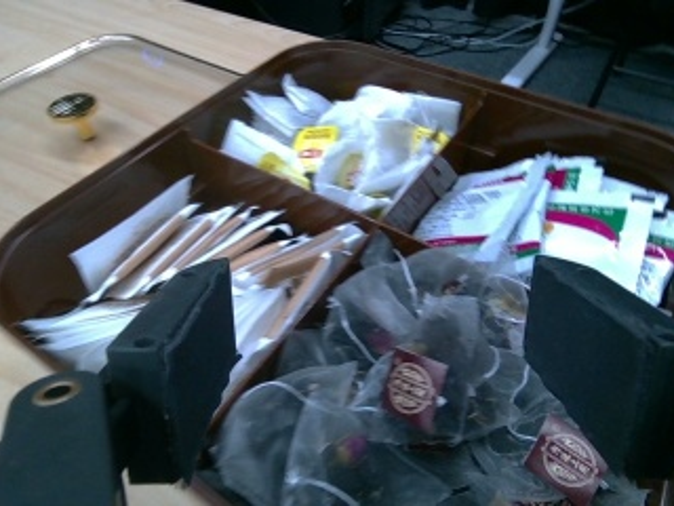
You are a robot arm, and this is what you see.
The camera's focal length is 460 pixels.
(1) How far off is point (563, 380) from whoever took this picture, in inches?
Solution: It's about 3.4 inches away.
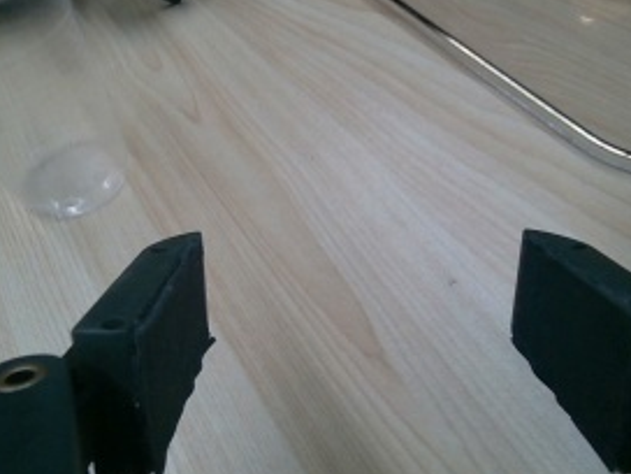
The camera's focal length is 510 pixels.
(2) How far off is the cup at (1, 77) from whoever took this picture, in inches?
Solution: It's about 6.0 inches away.
